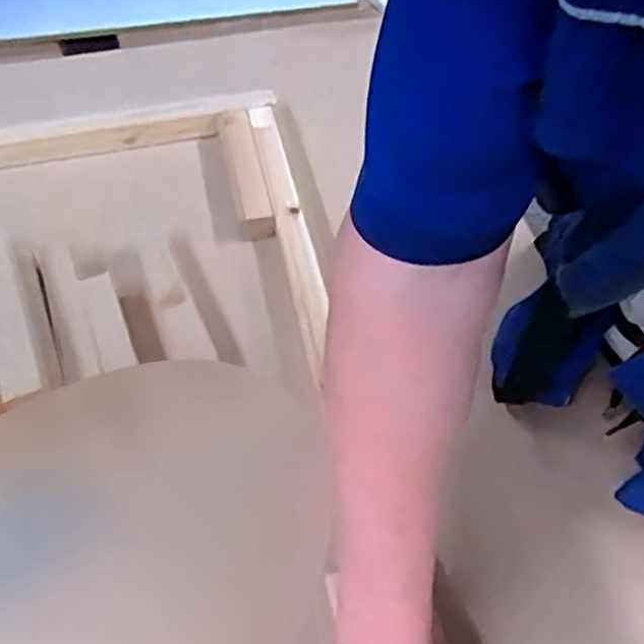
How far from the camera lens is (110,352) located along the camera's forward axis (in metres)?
0.62

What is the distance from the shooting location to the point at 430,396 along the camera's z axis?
342 millimetres

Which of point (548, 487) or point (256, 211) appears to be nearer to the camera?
point (548, 487)

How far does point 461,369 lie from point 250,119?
0.55m

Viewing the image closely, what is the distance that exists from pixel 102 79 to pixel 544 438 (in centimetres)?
77.8

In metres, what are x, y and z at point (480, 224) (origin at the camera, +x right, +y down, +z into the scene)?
(0.071, -0.044, 0.297)

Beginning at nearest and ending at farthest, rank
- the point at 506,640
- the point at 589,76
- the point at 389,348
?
1. the point at 589,76
2. the point at 389,348
3. the point at 506,640

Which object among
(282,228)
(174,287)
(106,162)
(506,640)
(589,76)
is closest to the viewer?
(589,76)

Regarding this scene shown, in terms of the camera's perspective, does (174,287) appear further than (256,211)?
No

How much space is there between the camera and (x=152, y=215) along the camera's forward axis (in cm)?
73.0

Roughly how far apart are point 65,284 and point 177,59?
1.480 feet

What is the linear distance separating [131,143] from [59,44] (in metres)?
1.06

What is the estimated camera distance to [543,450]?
0.57 m

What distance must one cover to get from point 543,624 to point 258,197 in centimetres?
47.5

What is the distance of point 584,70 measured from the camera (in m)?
0.24

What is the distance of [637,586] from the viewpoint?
515 millimetres

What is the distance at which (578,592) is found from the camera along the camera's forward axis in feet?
1.68

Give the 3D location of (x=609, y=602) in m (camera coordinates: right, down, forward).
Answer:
(0.217, 0.212, 0.509)

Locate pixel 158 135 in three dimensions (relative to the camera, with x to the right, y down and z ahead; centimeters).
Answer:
(-20.3, -23.0, 80.6)

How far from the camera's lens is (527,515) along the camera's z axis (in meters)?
0.54

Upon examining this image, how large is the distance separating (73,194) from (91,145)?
3.33 inches

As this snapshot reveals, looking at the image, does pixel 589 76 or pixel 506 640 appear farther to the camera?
pixel 506 640

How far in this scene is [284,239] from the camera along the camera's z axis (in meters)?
0.68
